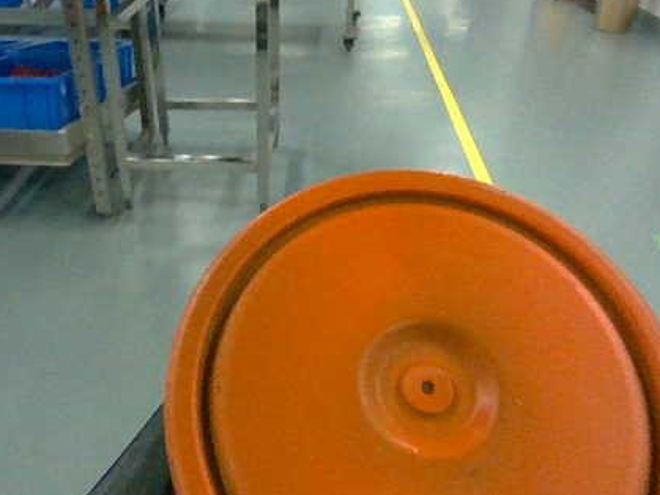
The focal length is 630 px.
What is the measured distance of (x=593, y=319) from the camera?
0.069 m

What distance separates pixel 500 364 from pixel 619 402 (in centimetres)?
1.3

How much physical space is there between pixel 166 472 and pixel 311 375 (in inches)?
0.75

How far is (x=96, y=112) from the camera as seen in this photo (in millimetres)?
1881

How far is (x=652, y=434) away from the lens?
0.069 m

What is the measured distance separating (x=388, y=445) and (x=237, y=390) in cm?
1.7

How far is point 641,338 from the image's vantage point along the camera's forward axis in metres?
0.069

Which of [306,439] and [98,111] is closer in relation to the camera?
[306,439]

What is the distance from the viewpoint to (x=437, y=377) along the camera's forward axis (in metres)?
0.069

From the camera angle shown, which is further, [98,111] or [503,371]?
[98,111]

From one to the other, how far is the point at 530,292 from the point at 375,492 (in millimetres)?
27

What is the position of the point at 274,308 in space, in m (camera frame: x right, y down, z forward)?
(-0.006, 0.006, 0.068)

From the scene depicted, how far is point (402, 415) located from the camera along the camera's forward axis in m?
0.069

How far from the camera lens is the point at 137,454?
0.071 meters

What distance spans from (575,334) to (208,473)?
0.041 m

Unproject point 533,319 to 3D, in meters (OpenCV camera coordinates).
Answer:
(0.021, 0.008, 0.069)

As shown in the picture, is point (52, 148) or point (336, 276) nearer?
point (336, 276)

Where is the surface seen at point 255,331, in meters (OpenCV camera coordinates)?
(-0.008, 0.009, 0.067)

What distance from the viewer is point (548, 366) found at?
6.9cm

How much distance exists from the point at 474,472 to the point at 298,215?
33 mm

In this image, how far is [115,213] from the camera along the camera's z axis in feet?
6.949
